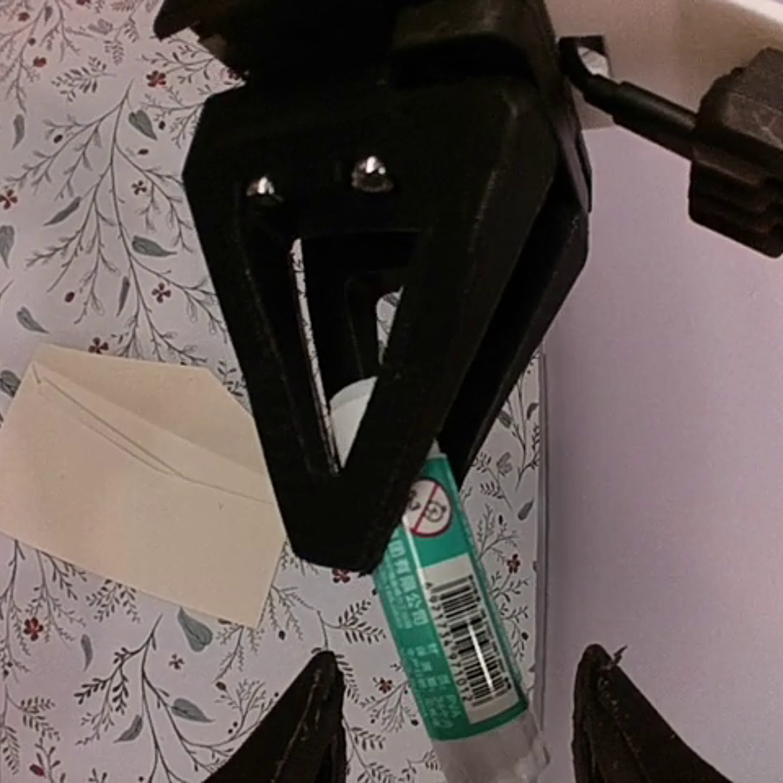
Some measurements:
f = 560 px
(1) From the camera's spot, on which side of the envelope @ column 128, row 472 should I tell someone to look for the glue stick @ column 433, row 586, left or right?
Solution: right
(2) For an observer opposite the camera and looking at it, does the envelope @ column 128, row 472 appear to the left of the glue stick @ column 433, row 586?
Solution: no
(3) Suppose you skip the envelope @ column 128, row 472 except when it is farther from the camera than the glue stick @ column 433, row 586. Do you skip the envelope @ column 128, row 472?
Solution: no
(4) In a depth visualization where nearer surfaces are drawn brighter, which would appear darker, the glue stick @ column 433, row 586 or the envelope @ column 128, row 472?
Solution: the envelope
